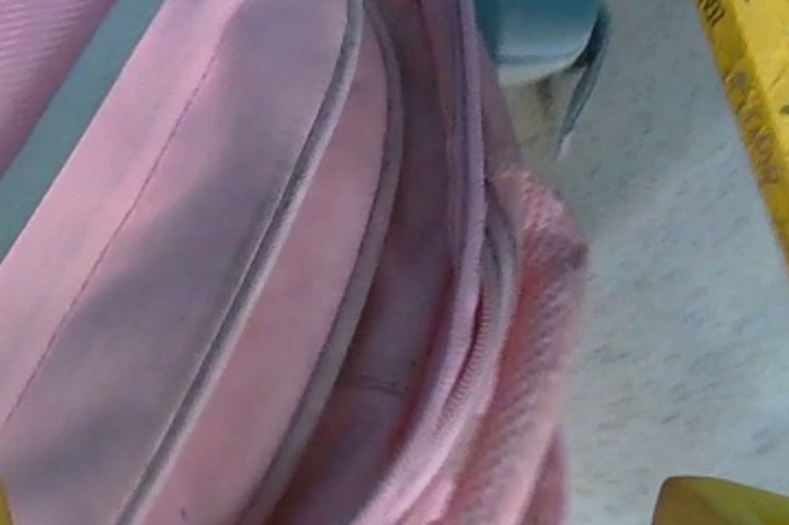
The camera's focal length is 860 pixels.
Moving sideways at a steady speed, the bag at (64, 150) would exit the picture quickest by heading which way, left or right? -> left
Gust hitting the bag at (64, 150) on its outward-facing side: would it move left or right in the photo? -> right
